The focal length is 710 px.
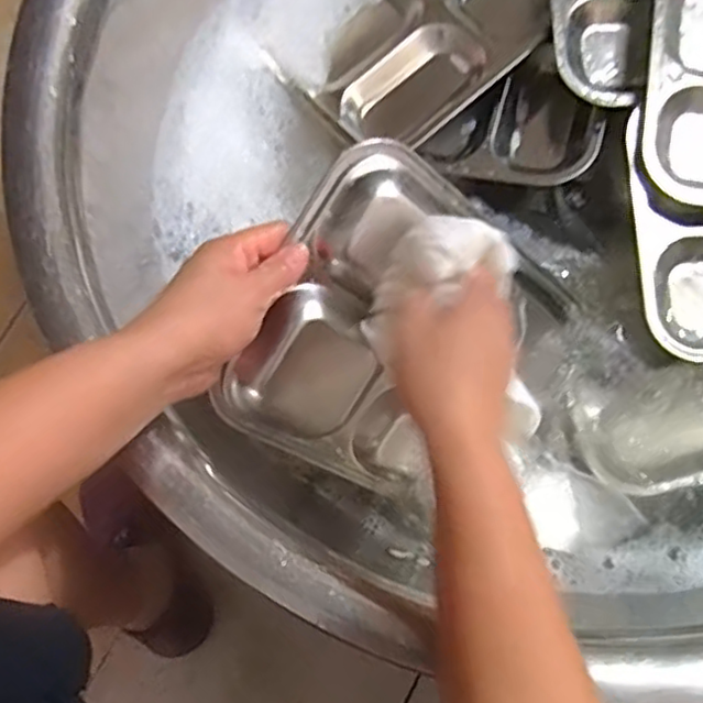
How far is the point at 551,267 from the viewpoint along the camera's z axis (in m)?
0.56

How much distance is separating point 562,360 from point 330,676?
424mm

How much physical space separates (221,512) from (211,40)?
0.42m

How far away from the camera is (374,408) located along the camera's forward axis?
0.52 meters

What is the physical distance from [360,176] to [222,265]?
10.1 centimetres

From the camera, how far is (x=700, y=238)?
0.53 metres

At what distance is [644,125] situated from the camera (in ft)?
1.78

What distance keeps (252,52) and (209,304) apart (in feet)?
1.07

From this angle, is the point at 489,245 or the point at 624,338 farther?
the point at 624,338

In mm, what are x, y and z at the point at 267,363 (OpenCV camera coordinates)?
(-52, 10, 459)

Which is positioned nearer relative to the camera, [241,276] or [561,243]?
[241,276]

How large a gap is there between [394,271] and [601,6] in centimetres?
30.9

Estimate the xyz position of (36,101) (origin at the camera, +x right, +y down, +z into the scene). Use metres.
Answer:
(-0.198, -0.155, 0.492)

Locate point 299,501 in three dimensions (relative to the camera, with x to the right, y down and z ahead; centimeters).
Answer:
(-3.7, 11.0, 51.2)

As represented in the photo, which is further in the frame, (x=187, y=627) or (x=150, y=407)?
(x=187, y=627)

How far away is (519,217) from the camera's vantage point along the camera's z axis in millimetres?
593

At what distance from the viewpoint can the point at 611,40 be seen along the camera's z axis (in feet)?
1.93

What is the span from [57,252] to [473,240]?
0.25 m

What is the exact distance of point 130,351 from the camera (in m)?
0.37

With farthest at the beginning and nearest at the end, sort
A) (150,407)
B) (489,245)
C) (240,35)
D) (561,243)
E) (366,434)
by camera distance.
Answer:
(240,35), (561,243), (366,434), (489,245), (150,407)

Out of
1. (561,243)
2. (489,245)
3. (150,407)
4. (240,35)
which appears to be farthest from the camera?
(240,35)

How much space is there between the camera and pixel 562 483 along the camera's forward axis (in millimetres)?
514

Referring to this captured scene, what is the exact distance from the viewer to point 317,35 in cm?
63.8
